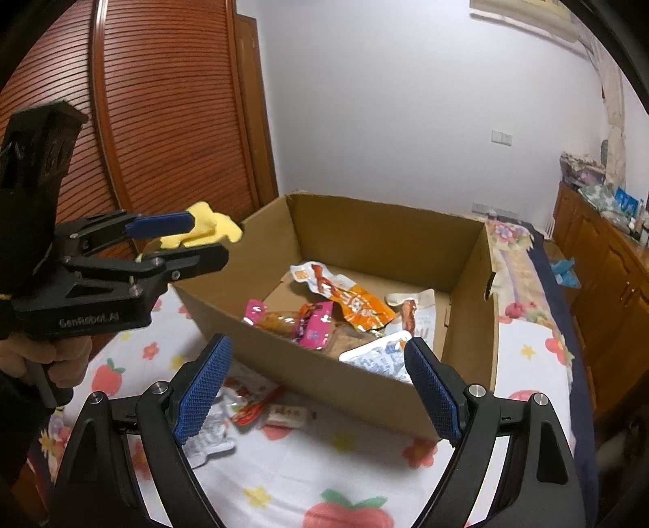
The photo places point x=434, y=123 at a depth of 1.452 m.
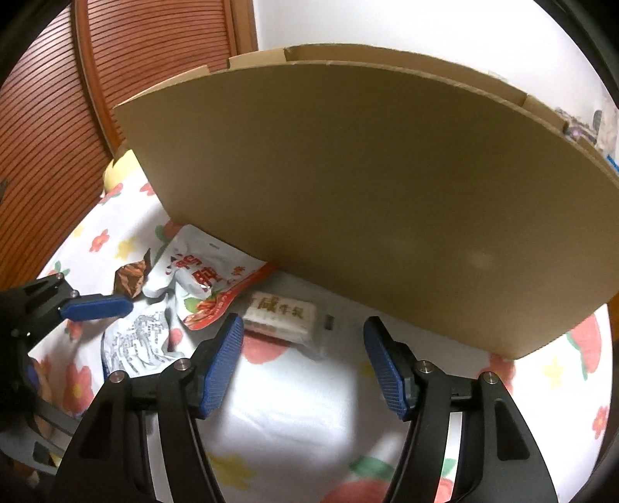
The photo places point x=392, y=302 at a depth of 0.115 m.
